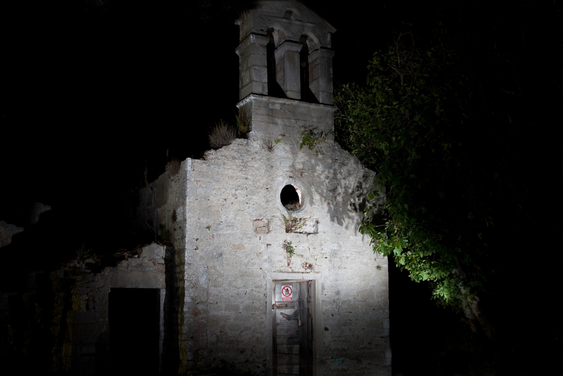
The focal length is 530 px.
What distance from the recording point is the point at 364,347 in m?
9.28

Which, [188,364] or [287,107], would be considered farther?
[287,107]

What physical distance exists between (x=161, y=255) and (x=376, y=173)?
4279mm

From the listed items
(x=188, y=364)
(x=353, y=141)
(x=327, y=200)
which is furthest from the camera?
(x=353, y=141)

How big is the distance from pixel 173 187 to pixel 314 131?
2.73m

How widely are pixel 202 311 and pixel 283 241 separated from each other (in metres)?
1.76

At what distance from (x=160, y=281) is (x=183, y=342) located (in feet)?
3.46

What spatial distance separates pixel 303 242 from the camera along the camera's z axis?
9094 mm

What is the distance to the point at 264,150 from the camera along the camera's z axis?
29.9 ft

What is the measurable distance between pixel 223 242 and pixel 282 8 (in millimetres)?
4459

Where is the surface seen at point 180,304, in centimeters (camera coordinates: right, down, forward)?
(-157, 181, 826)

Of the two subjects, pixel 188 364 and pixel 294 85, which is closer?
pixel 188 364

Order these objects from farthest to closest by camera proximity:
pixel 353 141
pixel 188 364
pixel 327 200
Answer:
pixel 353 141 → pixel 327 200 → pixel 188 364

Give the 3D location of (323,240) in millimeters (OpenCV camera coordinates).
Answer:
(736, 912, 9266)

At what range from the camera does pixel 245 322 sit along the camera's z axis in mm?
8438

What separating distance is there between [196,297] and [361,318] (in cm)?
299

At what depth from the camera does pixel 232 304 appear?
841cm

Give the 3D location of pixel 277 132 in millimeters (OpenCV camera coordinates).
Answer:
(-64, -976, 9359)

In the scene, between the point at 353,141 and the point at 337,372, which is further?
the point at 353,141

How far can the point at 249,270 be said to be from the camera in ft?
28.2

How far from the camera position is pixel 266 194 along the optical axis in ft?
29.5

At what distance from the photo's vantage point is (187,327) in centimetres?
809

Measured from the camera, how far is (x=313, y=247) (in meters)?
9.16
